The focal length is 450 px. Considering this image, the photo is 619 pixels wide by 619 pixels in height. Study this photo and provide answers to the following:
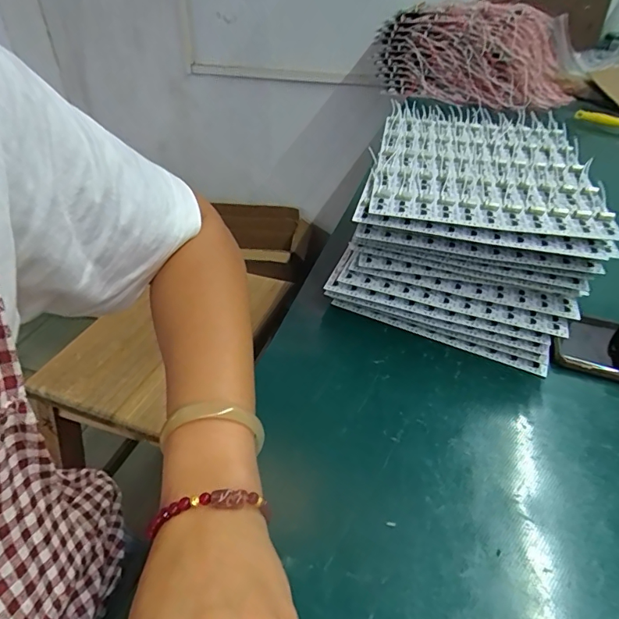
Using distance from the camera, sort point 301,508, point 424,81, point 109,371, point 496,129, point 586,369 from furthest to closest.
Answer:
1. point 424,81
2. point 109,371
3. point 496,129
4. point 586,369
5. point 301,508

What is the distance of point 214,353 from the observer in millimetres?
294

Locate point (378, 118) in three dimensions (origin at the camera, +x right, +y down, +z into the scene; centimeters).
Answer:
(18.2, -49.9, 115.9)

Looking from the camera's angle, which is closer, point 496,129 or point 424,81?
point 496,129

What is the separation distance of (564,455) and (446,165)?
273 mm

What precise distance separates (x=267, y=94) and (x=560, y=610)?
1.43m

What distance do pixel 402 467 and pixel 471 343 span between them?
14.2 cm

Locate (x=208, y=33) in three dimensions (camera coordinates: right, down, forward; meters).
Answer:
(-0.300, -0.823, 1.328)

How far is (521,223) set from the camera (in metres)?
0.36

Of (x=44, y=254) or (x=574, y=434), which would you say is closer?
(x=44, y=254)

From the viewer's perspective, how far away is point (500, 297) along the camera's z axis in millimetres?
391

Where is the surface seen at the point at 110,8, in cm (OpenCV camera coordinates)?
(-60.9, -92.1, 136.6)

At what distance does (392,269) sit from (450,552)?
9.14 inches

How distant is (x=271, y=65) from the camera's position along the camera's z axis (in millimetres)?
1320

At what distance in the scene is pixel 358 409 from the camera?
1.137ft

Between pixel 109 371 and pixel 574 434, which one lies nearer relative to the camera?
pixel 574 434

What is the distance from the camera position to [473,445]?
1.071 ft

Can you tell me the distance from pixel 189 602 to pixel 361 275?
0.29 m

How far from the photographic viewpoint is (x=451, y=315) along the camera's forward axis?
39.3 cm

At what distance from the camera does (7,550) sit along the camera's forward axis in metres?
0.23

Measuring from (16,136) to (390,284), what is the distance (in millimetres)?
295

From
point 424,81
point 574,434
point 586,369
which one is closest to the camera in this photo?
point 574,434

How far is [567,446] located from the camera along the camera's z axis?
1.072 feet
